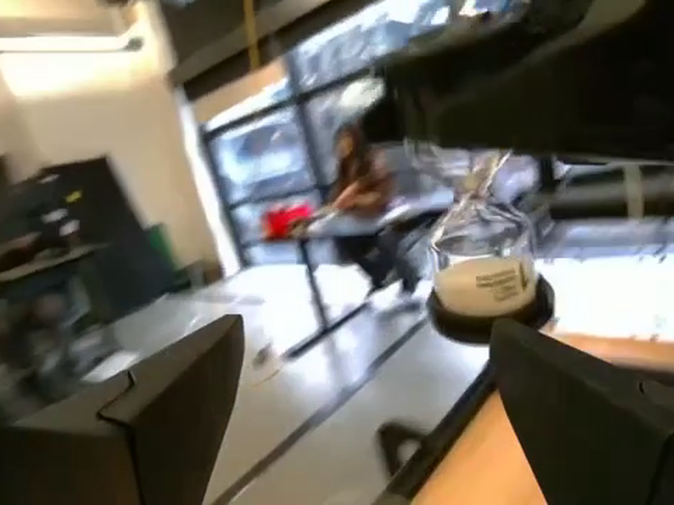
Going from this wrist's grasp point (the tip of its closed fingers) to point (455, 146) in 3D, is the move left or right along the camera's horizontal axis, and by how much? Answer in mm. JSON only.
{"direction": "right", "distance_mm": 26}

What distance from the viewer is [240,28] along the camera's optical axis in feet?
12.884

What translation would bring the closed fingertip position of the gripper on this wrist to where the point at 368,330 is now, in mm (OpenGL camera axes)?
(199, -495, -2898)

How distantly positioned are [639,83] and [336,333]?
3.007 m

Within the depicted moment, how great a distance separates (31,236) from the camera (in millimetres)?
2678

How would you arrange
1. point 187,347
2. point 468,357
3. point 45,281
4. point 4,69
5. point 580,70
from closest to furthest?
point 187,347 < point 580,70 < point 468,357 < point 45,281 < point 4,69

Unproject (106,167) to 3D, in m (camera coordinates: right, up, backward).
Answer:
(-2.392, 0.878, -4.612)

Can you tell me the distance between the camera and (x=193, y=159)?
4.876 metres

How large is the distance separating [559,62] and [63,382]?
361.7 centimetres

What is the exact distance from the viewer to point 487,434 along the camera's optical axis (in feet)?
1.729

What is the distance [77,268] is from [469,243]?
10.326 ft

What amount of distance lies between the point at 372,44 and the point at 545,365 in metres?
3.737

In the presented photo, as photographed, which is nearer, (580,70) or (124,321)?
(580,70)

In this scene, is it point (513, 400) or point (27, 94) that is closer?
point (513, 400)

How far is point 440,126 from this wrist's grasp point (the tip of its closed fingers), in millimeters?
63

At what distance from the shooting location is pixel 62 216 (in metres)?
2.792

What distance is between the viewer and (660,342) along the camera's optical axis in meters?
0.597

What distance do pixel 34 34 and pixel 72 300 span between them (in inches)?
95.95

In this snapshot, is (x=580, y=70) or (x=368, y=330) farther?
(x=368, y=330)

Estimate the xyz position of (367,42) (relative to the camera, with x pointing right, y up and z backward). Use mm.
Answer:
(226, 1597, -3469)

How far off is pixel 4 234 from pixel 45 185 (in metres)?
0.371

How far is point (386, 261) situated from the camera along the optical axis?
117.34 inches

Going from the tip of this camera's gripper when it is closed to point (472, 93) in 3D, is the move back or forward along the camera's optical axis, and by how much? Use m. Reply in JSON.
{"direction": "forward", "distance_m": 0.019}

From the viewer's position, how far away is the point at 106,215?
4588 millimetres

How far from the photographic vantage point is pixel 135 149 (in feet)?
15.533

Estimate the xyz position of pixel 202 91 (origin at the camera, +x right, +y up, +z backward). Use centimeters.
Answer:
(-136.7, 163.4, -458.0)

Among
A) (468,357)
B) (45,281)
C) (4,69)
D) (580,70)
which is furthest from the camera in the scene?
(4,69)
